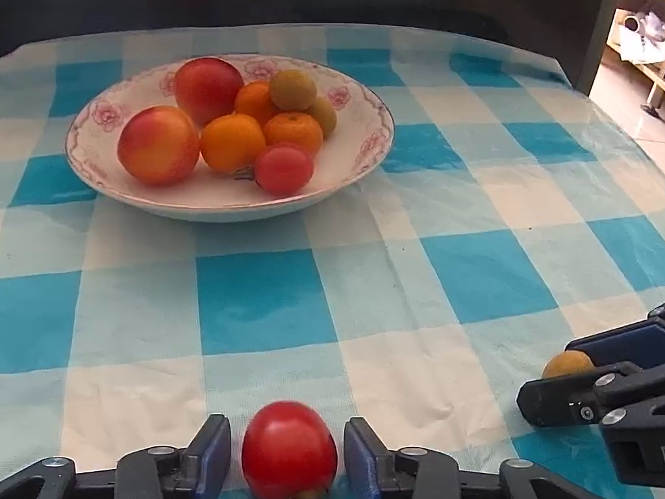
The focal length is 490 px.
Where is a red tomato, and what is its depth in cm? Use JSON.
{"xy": [289, 453], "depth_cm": 13.5}
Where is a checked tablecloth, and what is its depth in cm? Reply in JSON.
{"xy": [357, 283], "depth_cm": 22.3}
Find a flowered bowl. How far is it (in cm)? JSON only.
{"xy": [373, 140], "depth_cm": 25.6}
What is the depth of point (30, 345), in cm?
19.3
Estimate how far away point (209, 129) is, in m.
0.245
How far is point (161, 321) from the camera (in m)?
0.206
